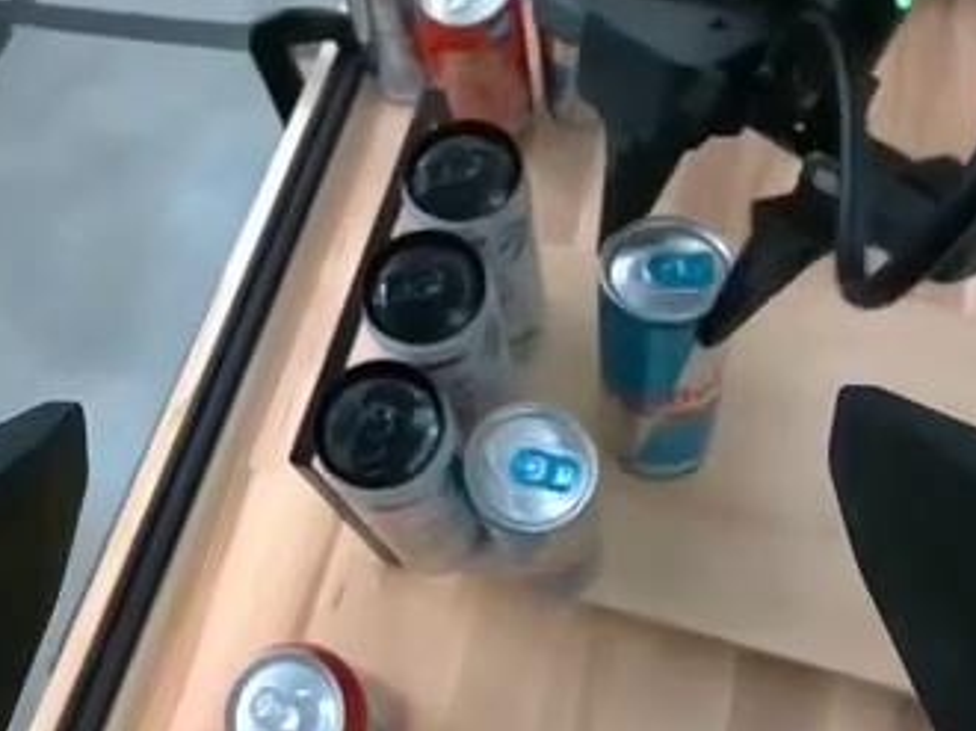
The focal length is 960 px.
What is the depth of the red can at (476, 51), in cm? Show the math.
Physical size ≈ 6.5 cm
Edges: (423, 57), (525, 46)
Apparent size = √((525 − 423)² + (57 − 46)²) = 103 px
Distance from the camera = focal length × physical size ÷ apparent size = 960 × 6.5 ÷ 103 = 60.6 cm
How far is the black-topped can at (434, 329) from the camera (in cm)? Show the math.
Physical size ≈ 4.9 cm
Edges: (394, 357), (492, 291)
Apparent size = √((492 − 394)² + (357 − 291)²) = 118 px
Distance from the camera = focal length × physical size ÷ apparent size = 960 × 4.9 ÷ 118 = 39.9 cm
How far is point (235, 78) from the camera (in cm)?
195.8
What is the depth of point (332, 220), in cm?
68.2
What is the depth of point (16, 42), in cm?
217.5
